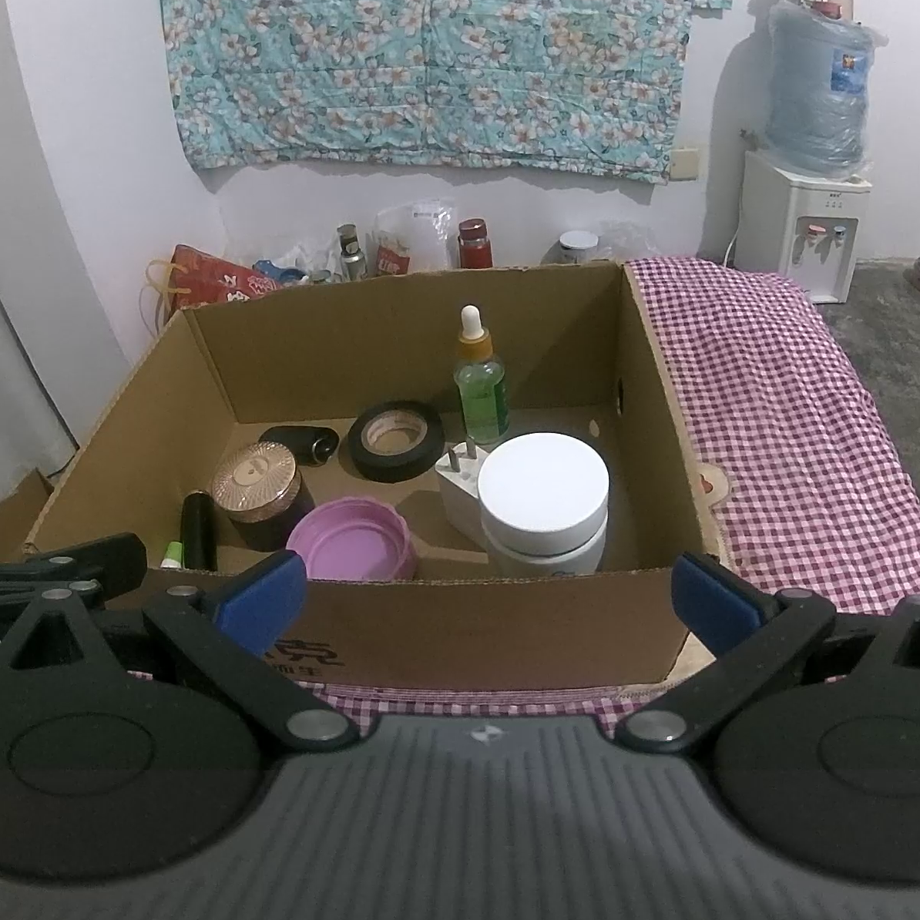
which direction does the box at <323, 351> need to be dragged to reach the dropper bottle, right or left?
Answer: right
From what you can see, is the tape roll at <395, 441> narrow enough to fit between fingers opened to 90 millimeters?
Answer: yes
